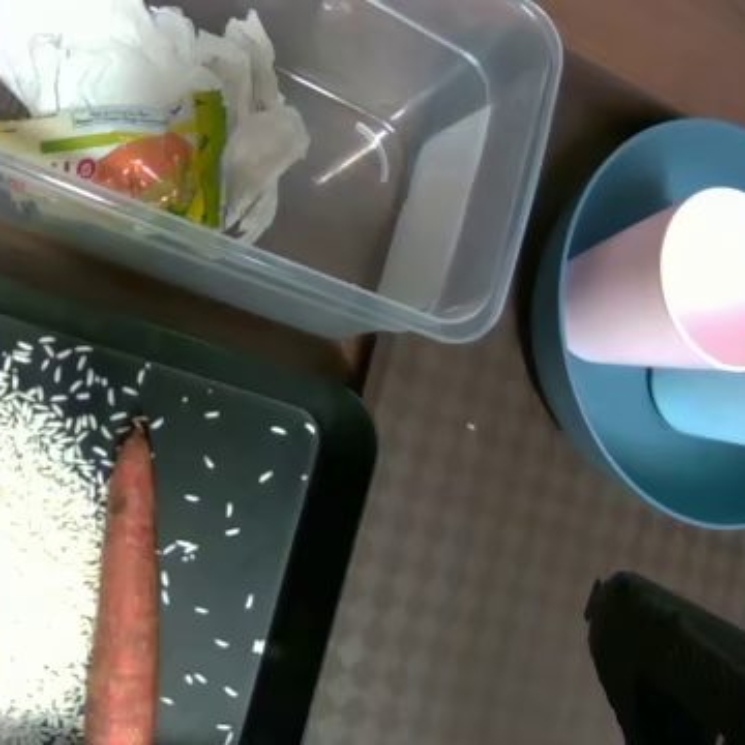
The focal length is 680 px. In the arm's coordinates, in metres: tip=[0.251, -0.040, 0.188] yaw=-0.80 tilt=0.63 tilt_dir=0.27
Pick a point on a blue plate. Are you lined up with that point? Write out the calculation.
Blue plate: pixel (719, 485)
Spot straight below the gripper: (126, 495)
Error right in the picture ≈ 0.299 m
Error up in the picture ≈ 0.001 m
Picture right, in the arm's axes = (cos(yaw), sin(yaw)) = (cos(-0.80), sin(-0.80)) = (0.697, -0.717)
Picture up, in the arm's axes = (-sin(yaw), cos(yaw)) = (0.717, 0.697)
Move = error right · picture right + error up · picture up = 0.299 · (0.697, -0.717) + 0.001 · (0.717, 0.697) = (0.209, -0.214) m
Goal = tip + move = (0.251, -0.040) + (0.209, -0.214) = (0.460, -0.254) m
Distance to move = √(0.209² + (-0.214)²) = 0.299 m
Lined up (within 0.02 m)? 0.299 ≥ 0.02, so no
